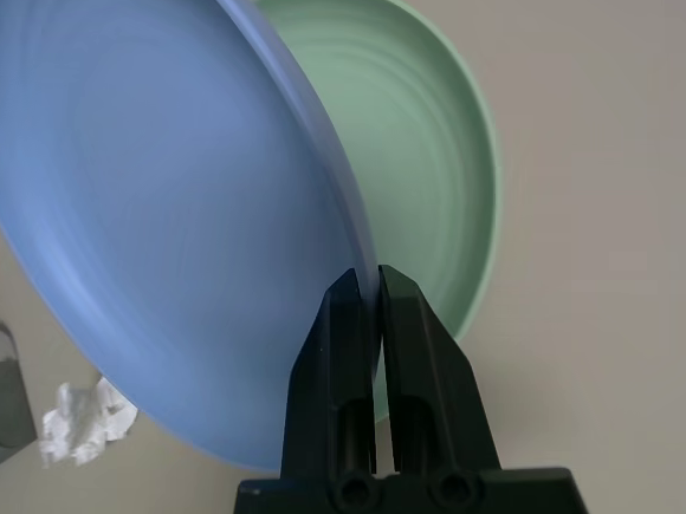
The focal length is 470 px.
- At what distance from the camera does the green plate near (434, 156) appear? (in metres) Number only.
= 0.193
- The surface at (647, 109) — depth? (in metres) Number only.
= 0.173
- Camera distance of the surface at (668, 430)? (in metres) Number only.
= 0.167
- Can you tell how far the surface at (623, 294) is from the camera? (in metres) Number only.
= 0.174
